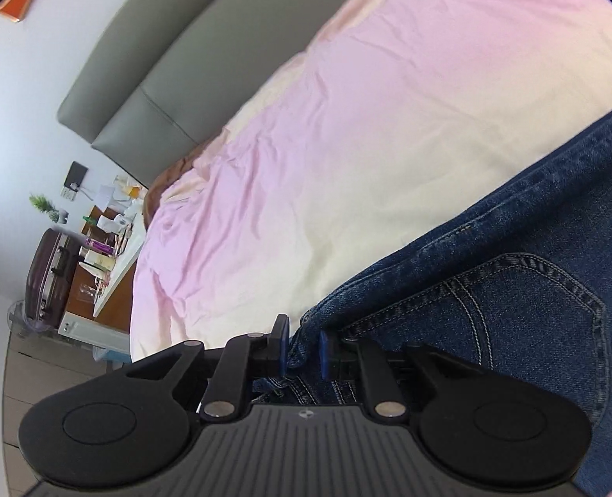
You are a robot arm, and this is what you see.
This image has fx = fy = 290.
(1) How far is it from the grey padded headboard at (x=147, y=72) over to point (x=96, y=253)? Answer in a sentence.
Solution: From the grey padded headboard at (x=147, y=72) to point (x=96, y=253) it is 78.0cm.
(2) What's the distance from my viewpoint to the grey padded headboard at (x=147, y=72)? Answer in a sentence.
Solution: From the viewpoint of this photo, the grey padded headboard at (x=147, y=72) is 63.7cm away.
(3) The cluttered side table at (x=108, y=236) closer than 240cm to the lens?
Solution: Yep
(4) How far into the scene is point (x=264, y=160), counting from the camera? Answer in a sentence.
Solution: Measured from the camera, point (x=264, y=160) is 41.7cm away.
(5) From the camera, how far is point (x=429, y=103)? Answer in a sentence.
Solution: From the lens, point (x=429, y=103) is about 26.3cm away.
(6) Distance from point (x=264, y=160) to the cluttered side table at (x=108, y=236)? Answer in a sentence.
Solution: The real-world distance between the cluttered side table at (x=108, y=236) and point (x=264, y=160) is approximately 112.8cm.
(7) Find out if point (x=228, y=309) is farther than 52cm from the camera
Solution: Nope
